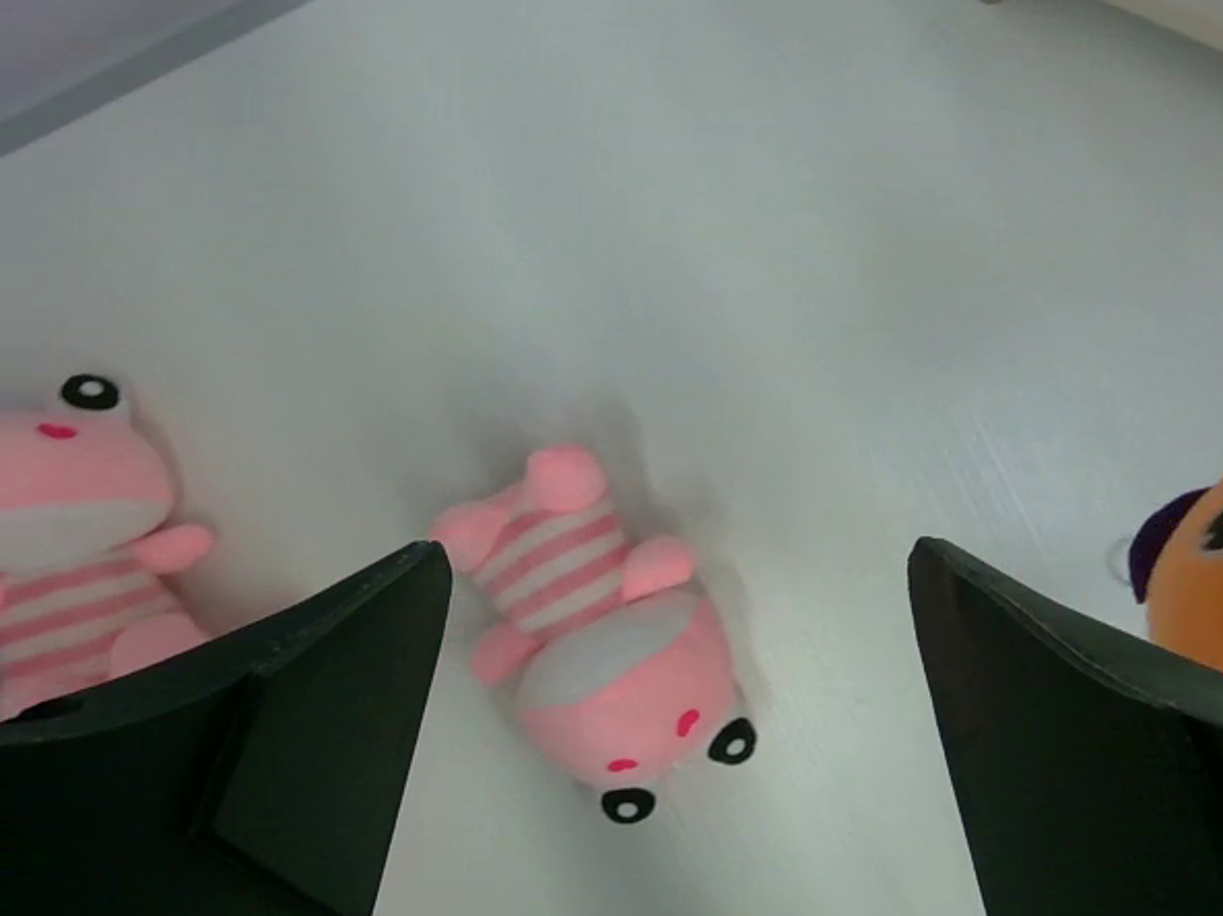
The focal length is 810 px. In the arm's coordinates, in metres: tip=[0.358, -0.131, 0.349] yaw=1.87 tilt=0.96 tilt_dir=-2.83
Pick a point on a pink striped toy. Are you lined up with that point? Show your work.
Pink striped toy: at (625, 692)
Spot straight below the gripper: (697, 542)
Error right in the picture ~ -0.035 m
Error up in the picture ~ -0.072 m
Picture right, in the arm's axes = (cos(yaw), sin(yaw)) = (cos(1.87), sin(1.87)) = (-0.295, 0.956)
Picture up, in the arm's axes = (-sin(yaw), cos(yaw)) = (-0.956, -0.295)
Move = error right * picture right + error up * picture up = -0.035 * (-0.295, 0.956) + (-0.072) * (-0.956, -0.295) = (0.079, -0.012) m
Goal = tip + move = (0.358, -0.131) + (0.079, -0.012) = (0.437, -0.143) m
Distance to move = sqrt(0.079**2 + (-0.012)**2) = 0.080 m
Lined up (within 0.02 m)? 0.080 >= 0.02, so no
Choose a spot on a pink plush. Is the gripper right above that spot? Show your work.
Pink plush: at (89, 615)
Spot straight below the gripper: (697, 542)
Error right in the picture ~ -0.321 m
Error up in the picture ~ -0.038 m
Picture right, in the arm's axes = (cos(yaw), sin(yaw)) = (cos(1.87), sin(1.87)) = (-0.295, 0.956)
Picture up, in the arm's axes = (-sin(yaw), cos(yaw)) = (-0.956, -0.295)
Move = error right * picture right + error up * picture up = -0.321 * (-0.295, 0.956) + (-0.038) * (-0.956, -0.295) = (0.131, -0.296) m
Goal = tip + move = (0.358, -0.131) + (0.131, -0.296) = (0.489, -0.427) m
Distance to move = sqrt(0.131**2 + (-0.296)**2) = 0.324 m
Lined up (within 0.02 m)? 0.324 >= 0.02, so no
